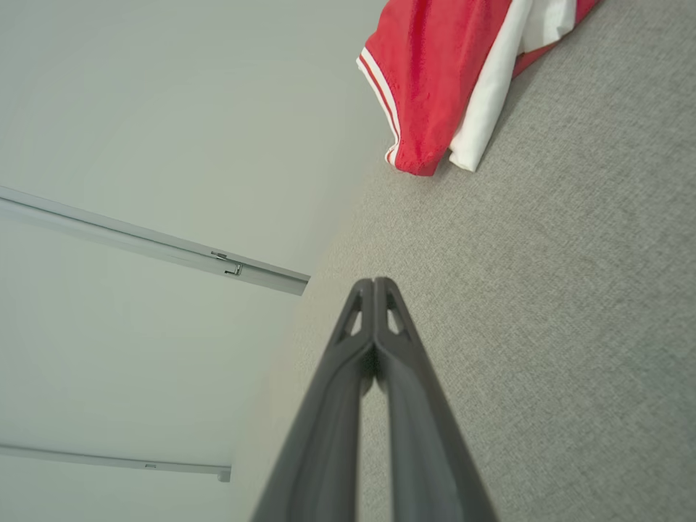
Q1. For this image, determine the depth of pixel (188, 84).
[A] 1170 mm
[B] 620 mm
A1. B

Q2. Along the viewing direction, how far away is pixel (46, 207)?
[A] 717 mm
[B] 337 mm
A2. A

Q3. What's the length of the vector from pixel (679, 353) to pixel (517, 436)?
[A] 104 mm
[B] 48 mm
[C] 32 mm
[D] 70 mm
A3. D

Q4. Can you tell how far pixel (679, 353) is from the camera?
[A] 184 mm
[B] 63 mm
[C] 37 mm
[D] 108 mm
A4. D

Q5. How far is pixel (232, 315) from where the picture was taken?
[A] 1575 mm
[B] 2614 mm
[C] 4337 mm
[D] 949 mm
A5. D

